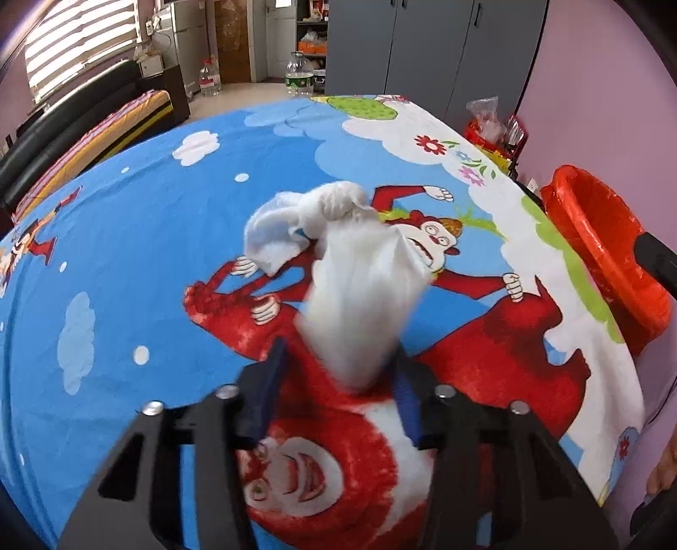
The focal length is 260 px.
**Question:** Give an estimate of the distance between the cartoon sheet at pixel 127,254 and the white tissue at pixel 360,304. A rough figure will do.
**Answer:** Roughly 19 cm

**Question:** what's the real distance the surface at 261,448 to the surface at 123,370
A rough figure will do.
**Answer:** Roughly 10 cm

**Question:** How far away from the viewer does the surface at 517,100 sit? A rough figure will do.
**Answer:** Roughly 97 cm

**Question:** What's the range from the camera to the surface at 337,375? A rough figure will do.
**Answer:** Roughly 11 cm

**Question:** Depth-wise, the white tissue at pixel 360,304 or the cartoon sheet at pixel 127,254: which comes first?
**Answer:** The white tissue

